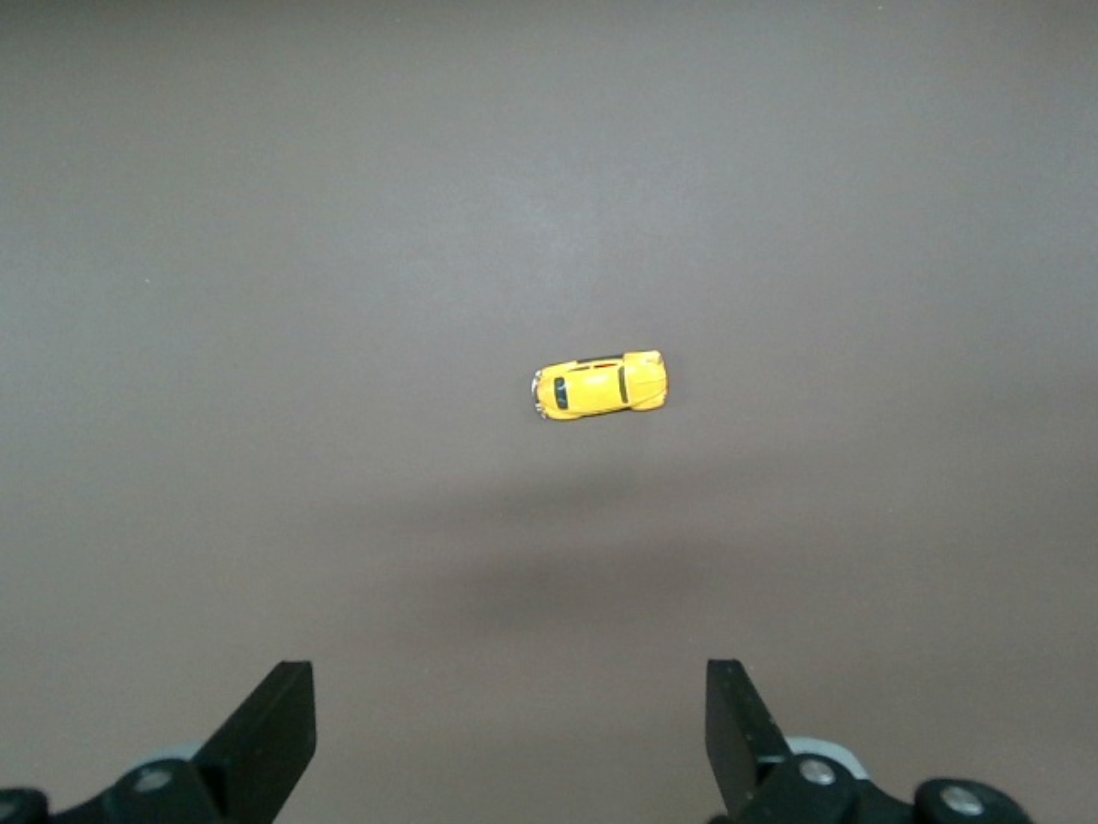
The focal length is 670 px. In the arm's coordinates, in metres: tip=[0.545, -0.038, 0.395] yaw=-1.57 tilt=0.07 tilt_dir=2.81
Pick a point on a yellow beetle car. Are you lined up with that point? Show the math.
Yellow beetle car: pixel (573, 390)
Where the gripper would land: (552, 421)
Gap right in the picture ≈ 0.018 m
Gap up in the picture ≈ 0.029 m
Picture right, in the arm's axes = (cos(yaw), sin(yaw)) = (cos(-1.57), sin(-1.57)) = (0.001, -1.000)
Picture up, in the arm's axes = (-sin(yaw), cos(yaw)) = (1.000, 0.001)
Move = gap right · picture right + gap up · picture up = 0.018 · (0.001, -1.000) + 0.029 · (1.000, 0.001) = (0.029, -0.018) m
Goal = tip + move = (0.545, -0.038) + (0.029, -0.018) = (0.574, -0.056) m
Distance to move = √(0.029² + (-0.018)²) = 0.034 m
Lined up (within 0.02 m)? 0.034 ≥ 0.02, so no
